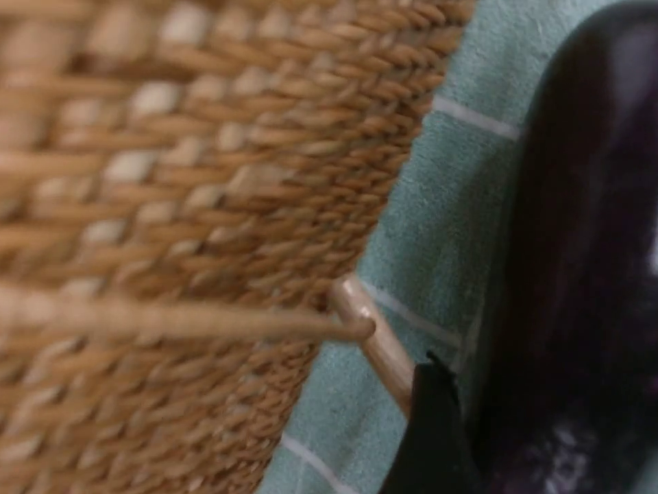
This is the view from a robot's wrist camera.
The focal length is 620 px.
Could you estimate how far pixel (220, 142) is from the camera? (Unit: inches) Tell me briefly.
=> 3.0 inches or so.
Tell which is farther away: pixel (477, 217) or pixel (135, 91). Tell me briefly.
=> pixel (477, 217)
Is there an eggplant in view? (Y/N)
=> Y
